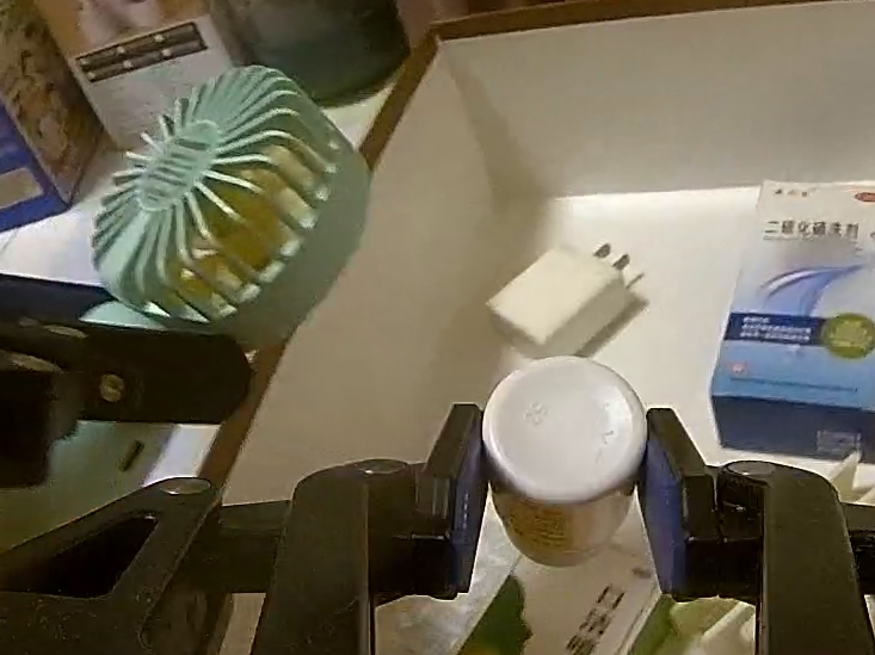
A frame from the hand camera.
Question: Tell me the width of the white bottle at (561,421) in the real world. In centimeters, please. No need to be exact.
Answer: 2 cm

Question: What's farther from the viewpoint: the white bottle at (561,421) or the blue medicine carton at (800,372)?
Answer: the blue medicine carton

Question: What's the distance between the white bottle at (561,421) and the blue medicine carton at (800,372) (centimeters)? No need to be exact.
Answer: 21 cm

